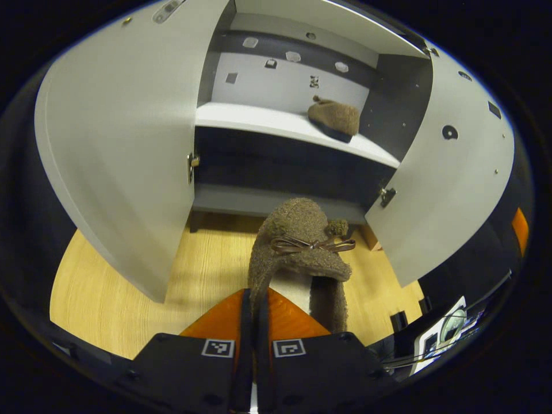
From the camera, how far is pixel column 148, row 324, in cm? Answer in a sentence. The range from the camera to pixel column 148, row 324 is 24 cm.
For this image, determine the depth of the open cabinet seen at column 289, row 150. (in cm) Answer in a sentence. The range from the camera to the open cabinet seen at column 289, row 150 is 55 cm.
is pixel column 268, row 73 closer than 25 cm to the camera No.
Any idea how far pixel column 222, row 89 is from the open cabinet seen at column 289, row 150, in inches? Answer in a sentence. The distance separating pixel column 222, row 89 and the open cabinet seen at column 289, row 150 is roughly 12 in.
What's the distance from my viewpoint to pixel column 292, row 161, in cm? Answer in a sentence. Pixel column 292, row 161 lies at roughly 59 cm from the camera.
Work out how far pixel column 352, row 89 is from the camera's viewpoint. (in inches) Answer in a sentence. The distance from the camera to pixel column 352, row 89 is 17 in.
